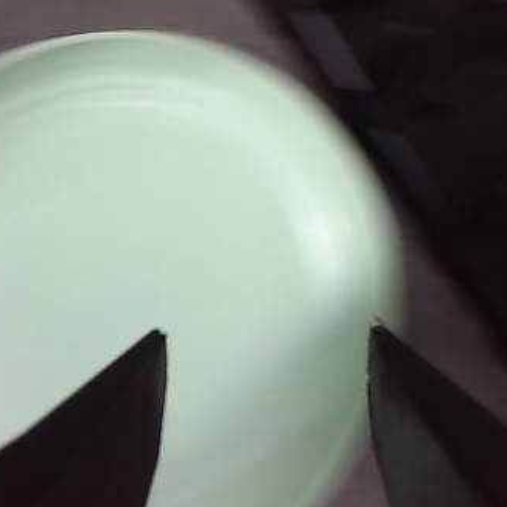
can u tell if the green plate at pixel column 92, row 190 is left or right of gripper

left

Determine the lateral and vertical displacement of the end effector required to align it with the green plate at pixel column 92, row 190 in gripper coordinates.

left 2.8 in, down 1.3 in

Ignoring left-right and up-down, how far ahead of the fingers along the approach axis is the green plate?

6.3 in

